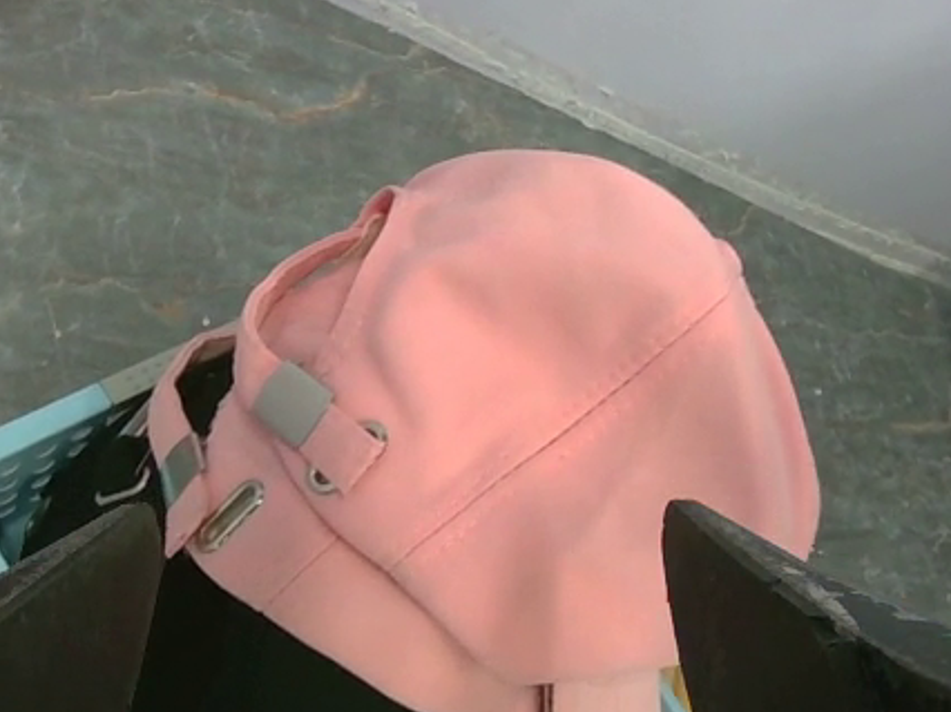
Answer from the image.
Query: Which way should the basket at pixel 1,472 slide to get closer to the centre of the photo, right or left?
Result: right
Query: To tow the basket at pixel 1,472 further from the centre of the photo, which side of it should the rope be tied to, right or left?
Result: left
